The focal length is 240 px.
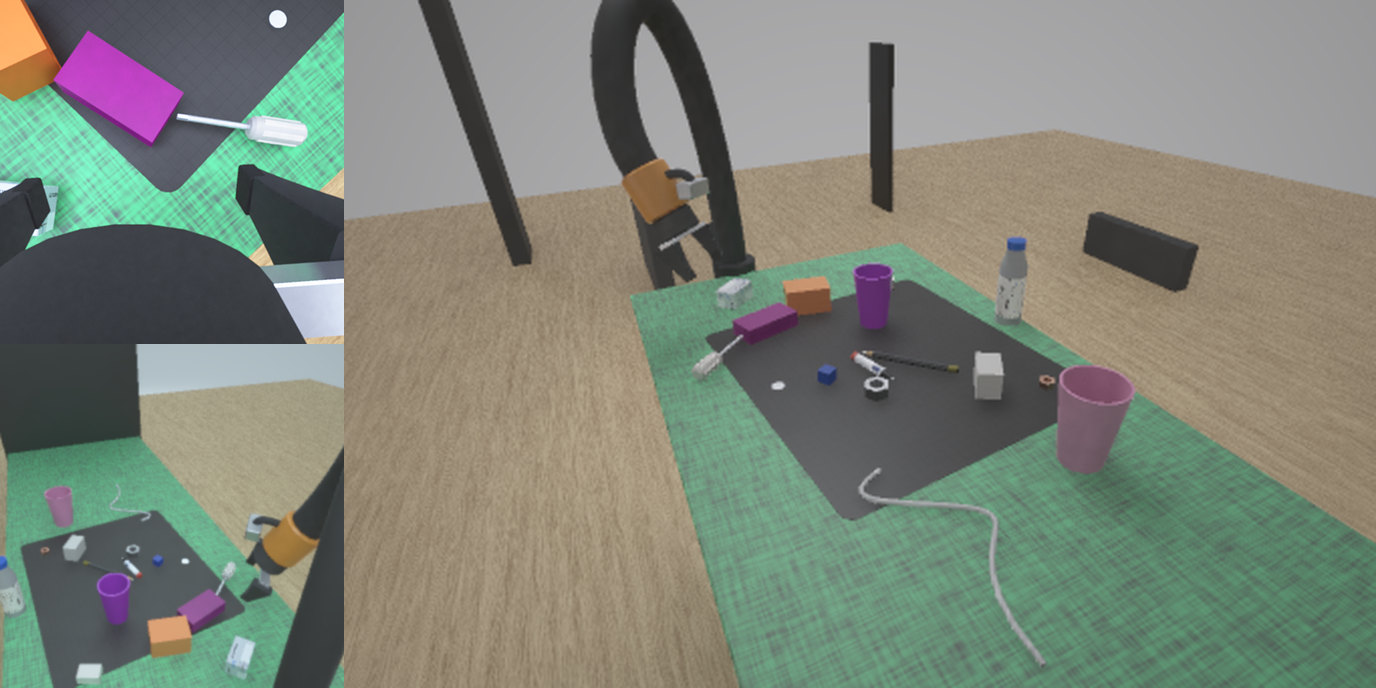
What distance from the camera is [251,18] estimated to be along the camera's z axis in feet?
0.81

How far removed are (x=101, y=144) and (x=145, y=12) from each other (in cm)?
13.8

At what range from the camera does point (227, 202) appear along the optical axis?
0.768 ft

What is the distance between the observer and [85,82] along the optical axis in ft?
0.64

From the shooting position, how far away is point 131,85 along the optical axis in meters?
0.20

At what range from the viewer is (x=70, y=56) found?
19.6 cm

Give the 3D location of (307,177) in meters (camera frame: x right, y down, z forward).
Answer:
(0.135, 0.006, 0.246)

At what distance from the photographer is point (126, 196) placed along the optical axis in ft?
0.73

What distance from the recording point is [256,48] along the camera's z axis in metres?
0.25

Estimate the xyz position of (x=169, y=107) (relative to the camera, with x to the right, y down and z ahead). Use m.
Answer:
(-0.002, -0.055, 0.204)

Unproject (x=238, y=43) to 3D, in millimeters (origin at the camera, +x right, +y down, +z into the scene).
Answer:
(67, -130, 244)

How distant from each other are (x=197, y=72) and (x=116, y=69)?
0.08 m

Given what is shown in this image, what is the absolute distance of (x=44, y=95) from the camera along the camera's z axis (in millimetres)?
217

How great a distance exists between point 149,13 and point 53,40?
9.6cm

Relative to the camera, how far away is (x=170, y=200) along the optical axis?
0.745 ft

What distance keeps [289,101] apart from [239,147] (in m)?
0.07
